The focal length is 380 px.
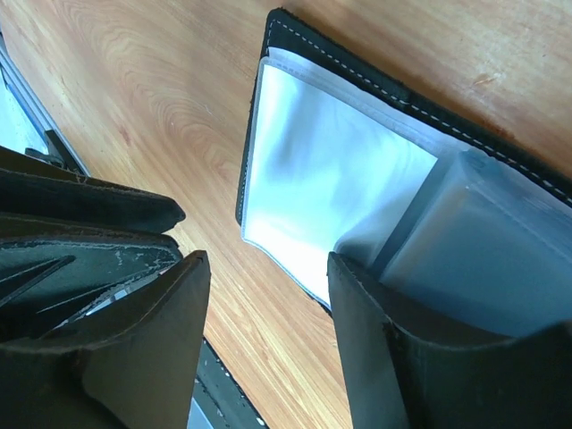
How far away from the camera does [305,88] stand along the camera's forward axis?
0.119 meters

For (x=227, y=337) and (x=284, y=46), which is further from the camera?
(x=227, y=337)

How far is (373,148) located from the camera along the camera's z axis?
0.365 ft

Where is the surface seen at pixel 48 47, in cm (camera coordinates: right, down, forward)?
(-22.1, -15.6, 34.6)

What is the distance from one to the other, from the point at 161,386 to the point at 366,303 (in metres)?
0.048

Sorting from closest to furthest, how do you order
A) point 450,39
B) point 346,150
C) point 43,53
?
point 450,39, point 346,150, point 43,53

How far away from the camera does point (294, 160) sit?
135 mm

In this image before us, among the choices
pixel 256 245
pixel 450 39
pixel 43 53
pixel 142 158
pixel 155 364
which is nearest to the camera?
pixel 155 364

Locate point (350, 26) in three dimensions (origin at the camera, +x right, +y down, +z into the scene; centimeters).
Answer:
(1.9, -5.5, 11.2)

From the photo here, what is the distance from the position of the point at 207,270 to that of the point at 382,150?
7.1 centimetres

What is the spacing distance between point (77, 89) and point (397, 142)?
32.2cm

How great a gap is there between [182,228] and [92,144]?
161 mm

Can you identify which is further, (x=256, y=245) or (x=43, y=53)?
(x=43, y=53)

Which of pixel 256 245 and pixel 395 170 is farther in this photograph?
pixel 256 245

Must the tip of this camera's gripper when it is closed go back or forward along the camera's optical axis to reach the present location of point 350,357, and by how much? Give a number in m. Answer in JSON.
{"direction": "back", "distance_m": 0.043}

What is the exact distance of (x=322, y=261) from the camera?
5.90 inches

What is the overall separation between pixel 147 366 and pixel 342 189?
0.080 m

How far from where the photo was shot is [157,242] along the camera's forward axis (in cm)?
13.3

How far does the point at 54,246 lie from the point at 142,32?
0.456 feet

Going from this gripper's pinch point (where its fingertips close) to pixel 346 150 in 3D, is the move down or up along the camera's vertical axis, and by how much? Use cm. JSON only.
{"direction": "up", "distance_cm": 3.7}

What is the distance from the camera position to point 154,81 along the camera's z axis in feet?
0.704

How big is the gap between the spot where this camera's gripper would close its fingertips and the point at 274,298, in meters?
0.061

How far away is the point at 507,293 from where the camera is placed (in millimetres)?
91

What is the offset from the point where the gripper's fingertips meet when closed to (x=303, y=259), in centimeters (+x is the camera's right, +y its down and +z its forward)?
(1.8, 0.1, 0.8)

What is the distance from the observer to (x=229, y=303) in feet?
0.821

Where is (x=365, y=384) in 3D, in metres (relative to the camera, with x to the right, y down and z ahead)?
(0.018, 0.040, 0.090)

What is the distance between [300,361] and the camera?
8.19 inches
